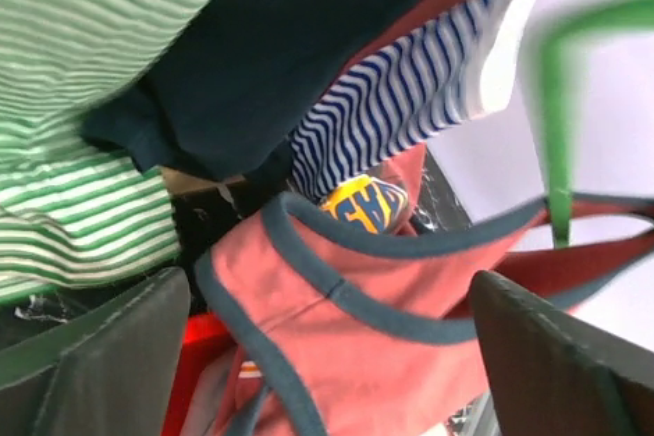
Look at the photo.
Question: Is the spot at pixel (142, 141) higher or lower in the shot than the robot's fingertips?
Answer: In the shot, the spot at pixel (142, 141) appears higher than the robot's fingertips.

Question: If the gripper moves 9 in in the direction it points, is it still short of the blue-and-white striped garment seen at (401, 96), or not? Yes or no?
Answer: no

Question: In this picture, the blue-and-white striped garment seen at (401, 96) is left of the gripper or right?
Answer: Right, that's it.

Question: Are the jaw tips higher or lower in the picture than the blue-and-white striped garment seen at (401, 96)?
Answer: The jaw tips are lower in the picture.

